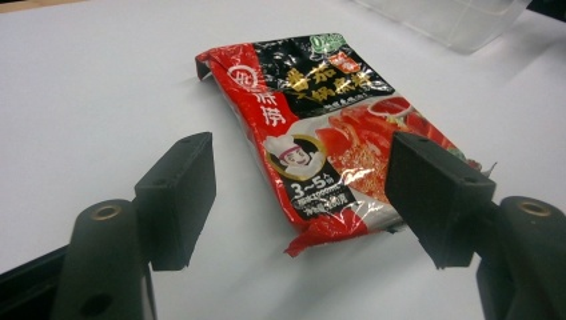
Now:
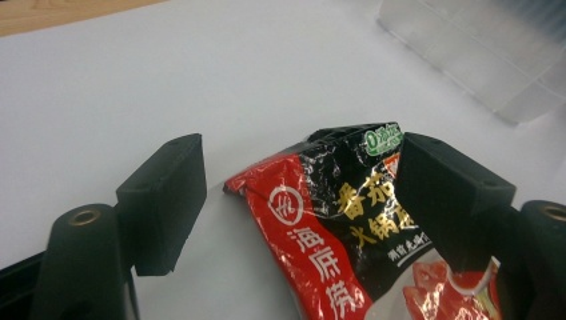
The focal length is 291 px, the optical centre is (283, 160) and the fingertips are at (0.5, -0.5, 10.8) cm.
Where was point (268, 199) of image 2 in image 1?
[228, 70]
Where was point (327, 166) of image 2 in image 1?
[277, 54]
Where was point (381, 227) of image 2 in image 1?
[321, 94]
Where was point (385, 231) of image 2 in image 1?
[324, 96]
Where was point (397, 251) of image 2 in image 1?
[332, 105]
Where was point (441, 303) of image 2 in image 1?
[357, 118]
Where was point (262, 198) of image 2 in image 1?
[222, 67]
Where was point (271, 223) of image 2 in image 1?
[231, 84]
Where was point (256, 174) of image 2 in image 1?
[218, 50]
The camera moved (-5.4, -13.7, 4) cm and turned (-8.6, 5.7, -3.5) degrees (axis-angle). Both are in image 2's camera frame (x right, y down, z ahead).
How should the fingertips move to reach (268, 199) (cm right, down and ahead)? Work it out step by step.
In image 1: (228, 70)
Lens distortion: small
With the camera's turn undone = (228, 70) rotated by (8.6, -5.7, 3.5) degrees = (200, 12)
Disparity in y = 12 − 199 = -187 px
Pixels from centre = 12 − 160 = -148 px
Depth = (focal length × move down − pixels from centre × move ahead) ÷ disparity = (291 × (-13.7) − (-148) × 4) ÷ (-187) = (-3986.7 − (-592)) ÷ (-187) = -3394.7 ÷ (-187) = 18.2 cm
Right of the camera = (x − centre x) × depth ÷ focal length = (268 − 283) × 18.2 ÷ 291 = -0.9 cm
Down from the camera = (y − centre y) × depth ÷ focal length = (199 − 160) × 18.2 ÷ 291 = 2.4 cm
From the fingertips = (right, down, depth) − fingertips = (-0.9, 2.4, 18.2) − (0.5, -0.5, 10.8) = (-1.4, 2.9, 7.4) cm
Would the fingertips close on that exact spot? no
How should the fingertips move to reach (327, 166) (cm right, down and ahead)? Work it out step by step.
In image 1: (277, 54)
Lens distortion: small
With the camera's turn undone = (277, 54) rotated by (8.6, -5.7, 3.5) degrees = (255, -1)
Disparity in y = -1 − 166 = -167 px
Pixels from centre = -1 − 160 = -161 px
Depth = (focal length × move down − pixels from centre × move ahead) ÷ disparity = (291 × (-13.7) − (-161) × 4) ÷ (-167) = (-3986.7 − (-644)) ÷ (-167) = -3342.7 ÷ (-167) = 20.0 cm
Right of the camera = (x − centre x) × depth ÷ focal length = (327 − 283) × 20.0 ÷ 291 = 3.0 cm
Down from the camera = (y − centre y) × depth ÷ focal length = (166 − 160) × 20.0 ÷ 291 = 0.4 cm
From the fingertips = (right, down, depth) − fingertips = (3.0, 0.4, 20.0) − (0.5, -0.5, 10.8) = (2.5, 0.9, 9.2) cm
Would the fingertips close on that exact spot? no
